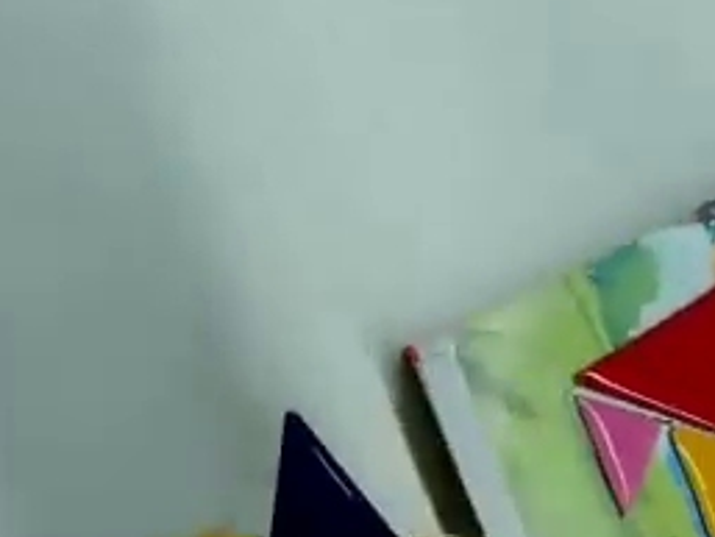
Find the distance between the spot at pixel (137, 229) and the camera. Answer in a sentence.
Seen from the camera, the spot at pixel (137, 229) lies at a depth of 172 mm.

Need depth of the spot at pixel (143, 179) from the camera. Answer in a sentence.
The spot at pixel (143, 179) has a depth from the camera of 174 mm.

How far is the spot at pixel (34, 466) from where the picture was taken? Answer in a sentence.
The distance between the lens and the spot at pixel (34, 466) is 161 mm.

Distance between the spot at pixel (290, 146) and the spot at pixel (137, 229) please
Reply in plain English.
Straight-line distance, the spot at pixel (290, 146) to the spot at pixel (137, 229): 54 mm.

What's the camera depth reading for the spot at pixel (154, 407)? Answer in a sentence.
Along the camera's viewing axis, the spot at pixel (154, 407) is 166 mm out.

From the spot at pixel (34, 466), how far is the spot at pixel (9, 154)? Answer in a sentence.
The spot at pixel (34, 466) and the spot at pixel (9, 154) are 105 mm apart.

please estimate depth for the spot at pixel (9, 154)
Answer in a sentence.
As far as I can tell, the spot at pixel (9, 154) is 173 mm from the camera.

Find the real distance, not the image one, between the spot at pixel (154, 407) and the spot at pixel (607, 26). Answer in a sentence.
The real-world distance between the spot at pixel (154, 407) and the spot at pixel (607, 26) is approximately 203 mm.

